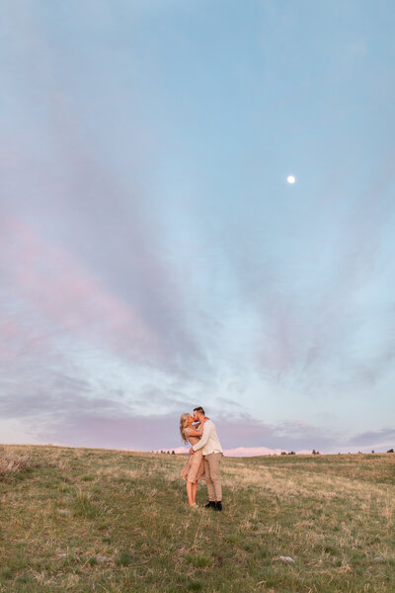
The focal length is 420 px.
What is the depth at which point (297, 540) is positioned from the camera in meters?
10.7

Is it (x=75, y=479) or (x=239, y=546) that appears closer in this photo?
(x=239, y=546)

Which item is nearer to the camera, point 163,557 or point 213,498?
point 163,557

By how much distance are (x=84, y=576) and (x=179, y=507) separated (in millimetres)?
5438

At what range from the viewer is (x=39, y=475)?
1501 cm

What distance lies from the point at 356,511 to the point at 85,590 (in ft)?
42.8

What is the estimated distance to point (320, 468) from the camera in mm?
41406

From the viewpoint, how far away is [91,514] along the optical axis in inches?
432

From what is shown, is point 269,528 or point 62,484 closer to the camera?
point 269,528

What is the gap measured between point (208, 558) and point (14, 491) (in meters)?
7.20

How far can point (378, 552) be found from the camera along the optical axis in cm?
1005

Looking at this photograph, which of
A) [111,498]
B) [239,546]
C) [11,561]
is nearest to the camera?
[11,561]

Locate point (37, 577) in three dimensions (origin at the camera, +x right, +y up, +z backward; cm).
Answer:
(-271, -474, -704)

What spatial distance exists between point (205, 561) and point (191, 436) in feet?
16.8

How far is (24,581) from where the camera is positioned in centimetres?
712

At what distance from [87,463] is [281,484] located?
9565 mm

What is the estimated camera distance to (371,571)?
345 inches

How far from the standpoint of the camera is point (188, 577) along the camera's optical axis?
24.7 ft

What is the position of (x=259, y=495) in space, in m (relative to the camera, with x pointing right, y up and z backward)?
(2.42, -7.80, -16.33)

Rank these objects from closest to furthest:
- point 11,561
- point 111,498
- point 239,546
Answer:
1. point 11,561
2. point 239,546
3. point 111,498

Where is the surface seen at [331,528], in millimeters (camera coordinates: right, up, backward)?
(4098, -7091, -12758)

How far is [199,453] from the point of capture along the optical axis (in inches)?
519

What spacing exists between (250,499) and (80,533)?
750 centimetres
